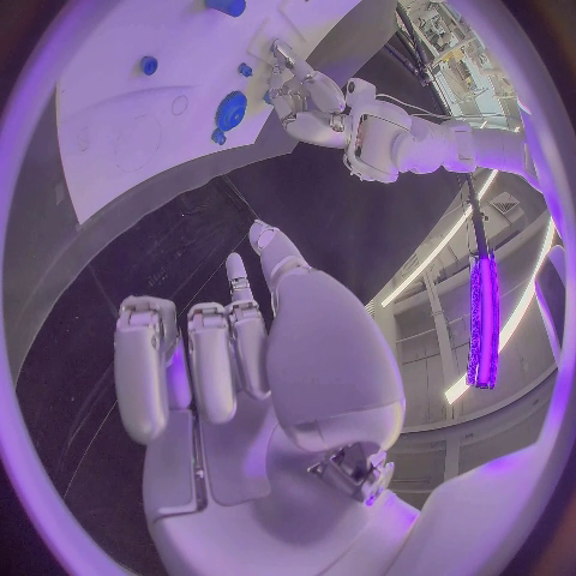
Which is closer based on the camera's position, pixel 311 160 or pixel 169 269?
pixel 169 269

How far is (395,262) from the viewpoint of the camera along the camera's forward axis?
1134 mm

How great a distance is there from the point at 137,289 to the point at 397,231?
1.618 metres

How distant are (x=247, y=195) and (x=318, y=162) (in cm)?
47.3

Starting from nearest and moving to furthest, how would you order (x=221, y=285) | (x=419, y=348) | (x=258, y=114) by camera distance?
(x=258, y=114) → (x=221, y=285) → (x=419, y=348)

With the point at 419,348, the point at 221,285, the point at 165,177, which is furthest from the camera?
the point at 419,348

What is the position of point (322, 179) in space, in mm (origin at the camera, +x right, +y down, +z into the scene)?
(252, -545, 910)

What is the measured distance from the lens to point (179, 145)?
0.180m

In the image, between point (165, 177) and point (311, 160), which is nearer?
point (165, 177)

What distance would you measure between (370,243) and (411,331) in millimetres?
2111

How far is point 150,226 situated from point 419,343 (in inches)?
132.99

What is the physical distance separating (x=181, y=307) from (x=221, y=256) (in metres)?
0.298

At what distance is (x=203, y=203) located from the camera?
765 millimetres

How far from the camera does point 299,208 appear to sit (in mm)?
1006

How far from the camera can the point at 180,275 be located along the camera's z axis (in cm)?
67.7

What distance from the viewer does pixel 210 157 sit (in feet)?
0.901

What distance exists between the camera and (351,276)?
1224 mm

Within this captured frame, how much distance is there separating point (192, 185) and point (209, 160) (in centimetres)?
5.7

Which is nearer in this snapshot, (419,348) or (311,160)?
(311,160)

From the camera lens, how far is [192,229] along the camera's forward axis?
0.723 m

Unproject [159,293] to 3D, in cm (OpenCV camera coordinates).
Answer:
(-55.1, 1.9, 60.2)

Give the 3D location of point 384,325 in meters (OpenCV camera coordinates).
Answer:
(1.541, 0.453, 2.125)

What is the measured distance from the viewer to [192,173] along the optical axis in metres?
0.264
